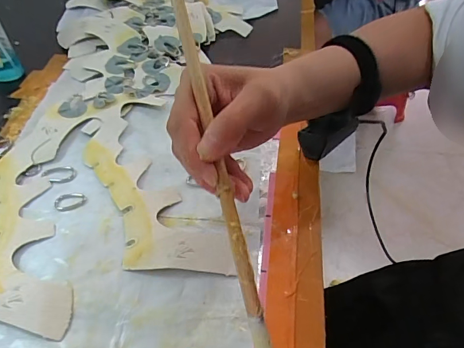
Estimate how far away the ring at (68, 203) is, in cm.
36.9
